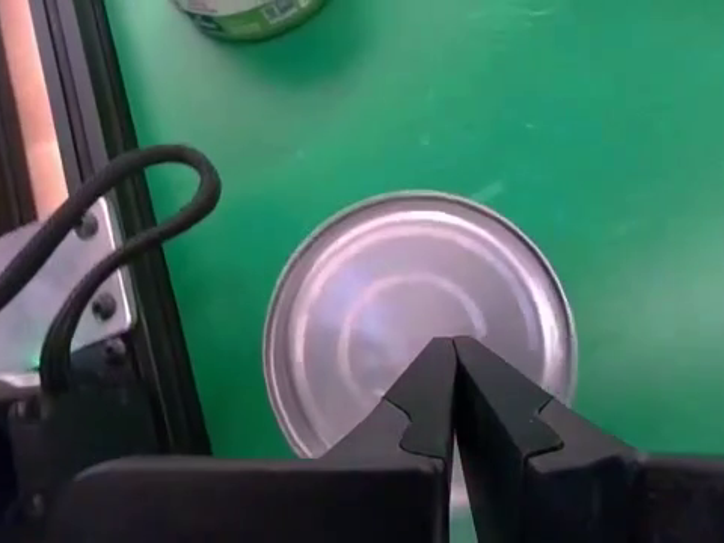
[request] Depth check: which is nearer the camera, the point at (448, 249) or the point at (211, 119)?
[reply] The point at (448, 249)
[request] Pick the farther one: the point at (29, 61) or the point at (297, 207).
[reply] The point at (29, 61)
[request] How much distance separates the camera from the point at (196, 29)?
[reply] 210 mm
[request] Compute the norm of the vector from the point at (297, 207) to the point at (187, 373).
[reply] 73 mm
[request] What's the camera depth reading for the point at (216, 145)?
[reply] 200 mm
